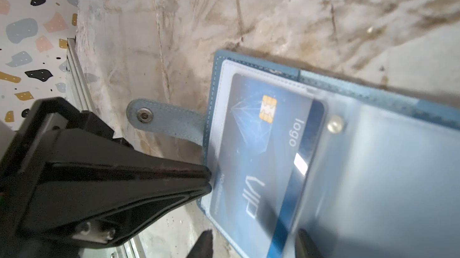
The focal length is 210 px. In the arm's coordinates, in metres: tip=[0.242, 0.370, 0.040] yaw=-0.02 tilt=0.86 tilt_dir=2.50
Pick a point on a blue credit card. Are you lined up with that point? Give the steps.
Blue credit card: pixel (273, 118)
Spot straight below the gripper: (267, 231)
Offset right in the picture ≈ 0.005 m
Offset up in the picture ≈ 0.051 m
Picture right, in the arm's axes = (cos(yaw), sin(yaw)) = (cos(-0.02), sin(-0.02)) = (1.000, -0.020)
Picture up, in the arm's axes = (-sin(yaw), cos(yaw)) = (0.020, 1.000)
Move = offset right × picture right + offset up × picture up = 0.005 × (1.000, -0.020) + 0.051 × (0.020, 1.000) = (0.006, 0.051) m
Target = tip + move = (0.242, 0.370) + (0.006, 0.051) = (0.248, 0.421) m
Distance to move = √(0.006² + 0.051²) = 0.051 m
Lined up (within 0.02 m)? 0.051 ≥ 0.02, so no
